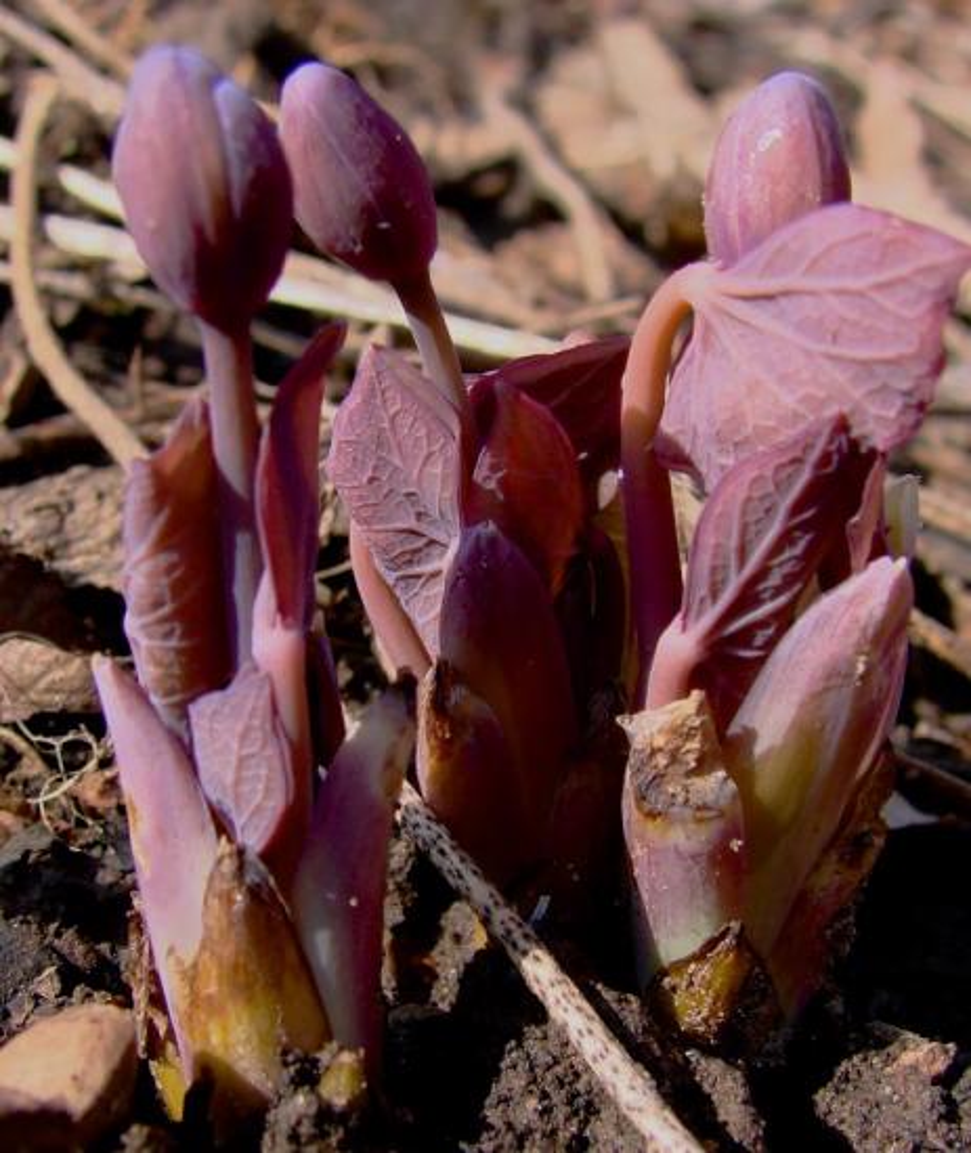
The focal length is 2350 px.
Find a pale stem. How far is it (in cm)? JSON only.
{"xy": [651, 474], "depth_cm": 11.4}
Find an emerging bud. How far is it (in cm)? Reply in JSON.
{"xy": [816, 734], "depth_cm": 10.9}
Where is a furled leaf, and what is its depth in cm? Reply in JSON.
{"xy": [160, 833], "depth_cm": 10.5}
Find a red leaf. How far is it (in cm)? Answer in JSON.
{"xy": [175, 569], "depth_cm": 10.4}
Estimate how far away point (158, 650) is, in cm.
10.5
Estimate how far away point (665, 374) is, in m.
0.113
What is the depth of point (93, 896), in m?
0.124
